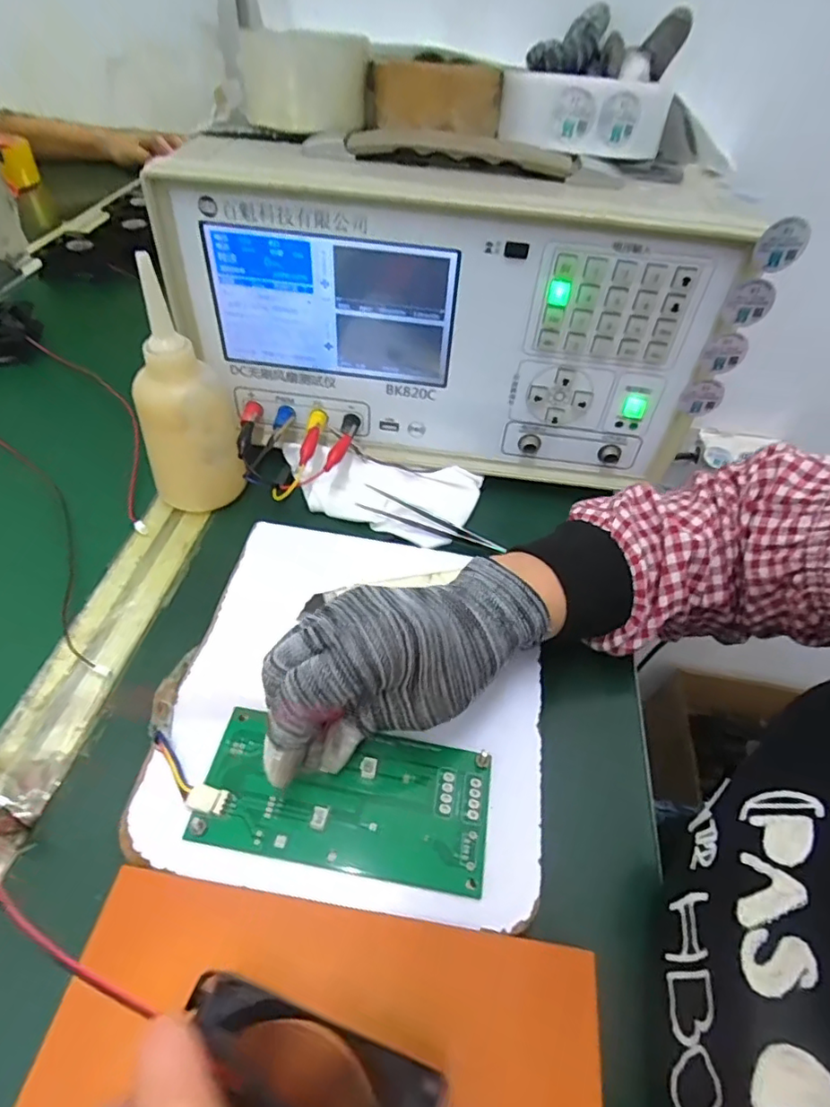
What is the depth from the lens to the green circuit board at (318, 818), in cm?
27.4
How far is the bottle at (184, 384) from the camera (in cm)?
38.1
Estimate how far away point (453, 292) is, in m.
0.35
